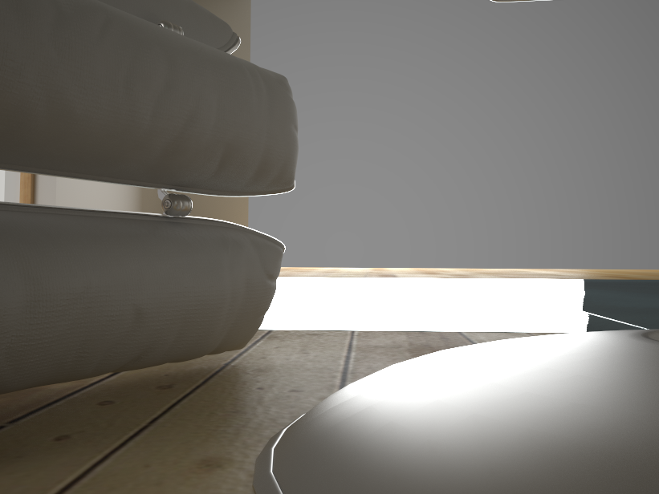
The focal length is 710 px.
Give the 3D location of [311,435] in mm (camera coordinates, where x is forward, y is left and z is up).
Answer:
(362, 9, -95)

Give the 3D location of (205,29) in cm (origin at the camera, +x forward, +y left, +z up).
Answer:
(73, 13, 22)

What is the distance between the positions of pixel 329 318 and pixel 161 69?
777mm

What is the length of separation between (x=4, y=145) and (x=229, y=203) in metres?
5.75

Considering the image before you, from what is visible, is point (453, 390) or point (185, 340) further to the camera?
point (185, 340)

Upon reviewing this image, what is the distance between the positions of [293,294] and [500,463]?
5.66 feet

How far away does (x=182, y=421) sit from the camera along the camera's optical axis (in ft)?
1.59

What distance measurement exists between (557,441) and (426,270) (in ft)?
16.1

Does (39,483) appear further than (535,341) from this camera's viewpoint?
No

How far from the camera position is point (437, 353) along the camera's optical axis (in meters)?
0.47

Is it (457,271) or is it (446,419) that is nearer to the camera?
(446,419)

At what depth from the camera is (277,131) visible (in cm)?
66

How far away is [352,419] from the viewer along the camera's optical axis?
13.9 inches

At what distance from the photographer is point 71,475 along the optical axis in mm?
366

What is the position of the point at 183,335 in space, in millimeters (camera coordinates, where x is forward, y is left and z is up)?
(598, 121, -74)

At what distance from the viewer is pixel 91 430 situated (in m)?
0.46

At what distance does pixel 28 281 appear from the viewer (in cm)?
46

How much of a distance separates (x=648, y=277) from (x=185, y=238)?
3554 mm

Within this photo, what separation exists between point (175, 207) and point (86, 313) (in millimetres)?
157

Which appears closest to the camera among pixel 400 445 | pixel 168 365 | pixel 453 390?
pixel 400 445

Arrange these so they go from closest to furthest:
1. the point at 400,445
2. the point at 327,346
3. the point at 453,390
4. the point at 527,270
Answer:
the point at 400,445 < the point at 453,390 < the point at 327,346 < the point at 527,270

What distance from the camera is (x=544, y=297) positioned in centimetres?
188

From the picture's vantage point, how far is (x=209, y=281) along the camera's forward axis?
2.00 ft
